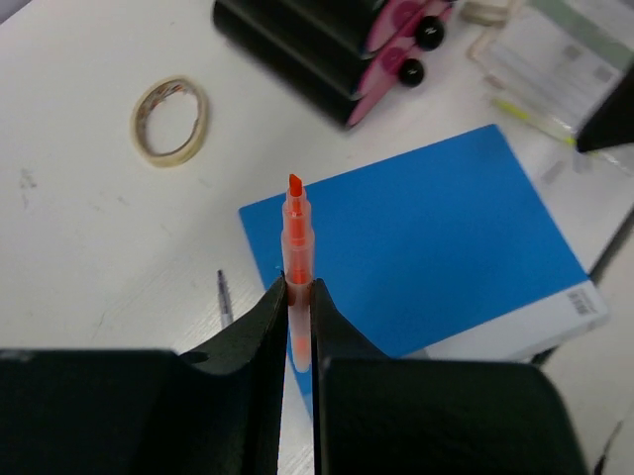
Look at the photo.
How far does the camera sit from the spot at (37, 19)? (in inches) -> Somewhere near 17.9 in.
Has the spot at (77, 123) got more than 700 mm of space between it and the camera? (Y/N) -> N
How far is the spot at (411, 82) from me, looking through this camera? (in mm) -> Depth: 416 mm.
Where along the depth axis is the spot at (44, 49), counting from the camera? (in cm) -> Roughly 44.5 cm from the viewpoint.
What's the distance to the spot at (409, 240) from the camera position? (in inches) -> I'd estimate 16.0 in.
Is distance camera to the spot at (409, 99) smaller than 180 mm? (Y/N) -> N
